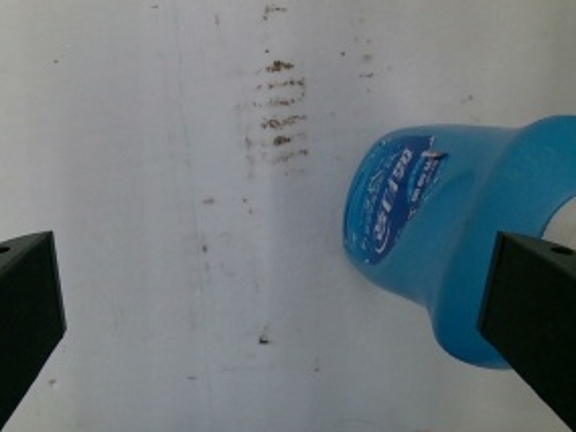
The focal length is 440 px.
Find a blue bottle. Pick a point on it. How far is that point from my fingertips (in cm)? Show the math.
Where the fingertips would meet: at (269, 266), depth ≈ 11.4 cm
Blue bottle: at (453, 183), depth ≈ 15.6 cm
Forward = object depth - fingertip depth = 15.6 - 11.4 = 4.2 cm
Right of the fingertips ≈ 7.0 cm
Down from the fingertips ≈ -2.7 cm
Total distance = √(forward² + right² + down²) = √(4.2² + 7.0² + (-2.7)²) = 8.6 cm
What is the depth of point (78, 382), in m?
0.316
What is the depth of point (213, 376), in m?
0.311
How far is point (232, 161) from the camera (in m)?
0.285
